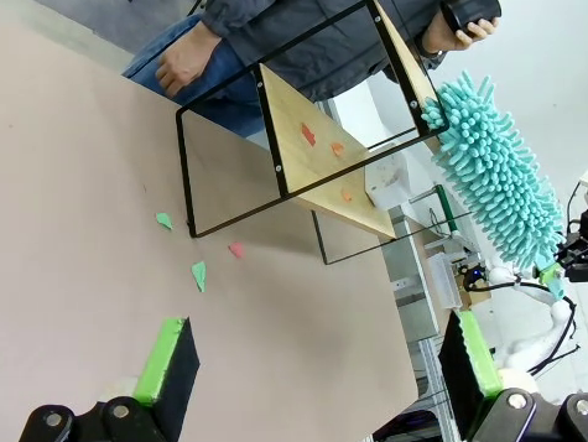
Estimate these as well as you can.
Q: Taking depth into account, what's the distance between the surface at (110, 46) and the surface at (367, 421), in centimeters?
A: about 210.1 centimeters
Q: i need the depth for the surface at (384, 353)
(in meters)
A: about 1.049 meters
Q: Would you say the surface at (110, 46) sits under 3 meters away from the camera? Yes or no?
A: yes
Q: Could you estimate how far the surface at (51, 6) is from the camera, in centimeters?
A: about 178.0 centimeters
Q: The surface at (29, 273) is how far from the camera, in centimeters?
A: about 36.9 centimeters
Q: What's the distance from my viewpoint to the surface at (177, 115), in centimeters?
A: about 66.5 centimeters
